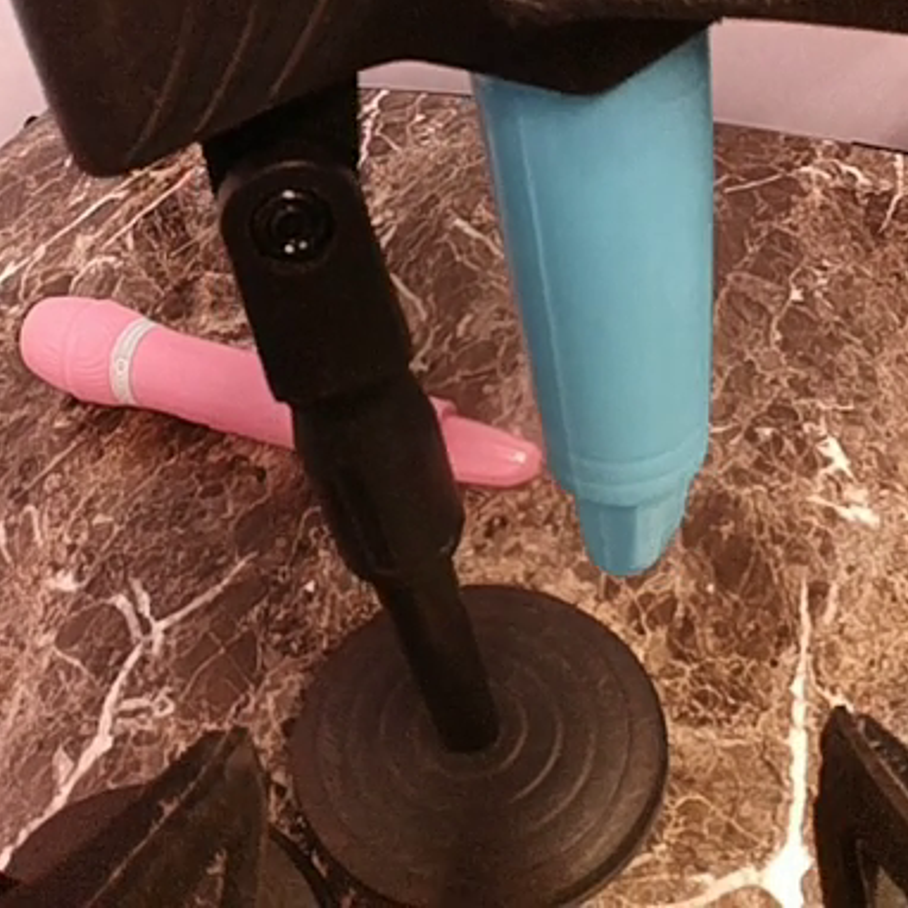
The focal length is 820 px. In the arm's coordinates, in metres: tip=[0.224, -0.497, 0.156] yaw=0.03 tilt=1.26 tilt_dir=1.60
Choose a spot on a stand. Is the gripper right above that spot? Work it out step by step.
Stand: at (379, 457)
Going straight down, the gripper lands: below the image
Gap right in the image ≈ -0.023 m
Gap up in the image ≈ 0.043 m
Image right, in the arm's axes = (cos(yaw), sin(yaw)) = (cos(0.03), sin(0.03)) = (1.000, 0.030)
Image up, in the arm's axes = (-sin(yaw), cos(yaw)) = (-0.030, 1.000)
Move = gap right × image right + gap up × image up = -0.023 × (1.000, 0.030) + 0.043 × (-0.030, 1.000) = (-0.024, 0.042) m
Target = tip + move = (0.224, -0.497) + (-0.024, 0.042) = (0.200, -0.455) m
Length of the move = √((-0.024)² + 0.042²) = 0.048 m
Lined up (within 0.02 m)? 0.048 ≥ 0.02, so no
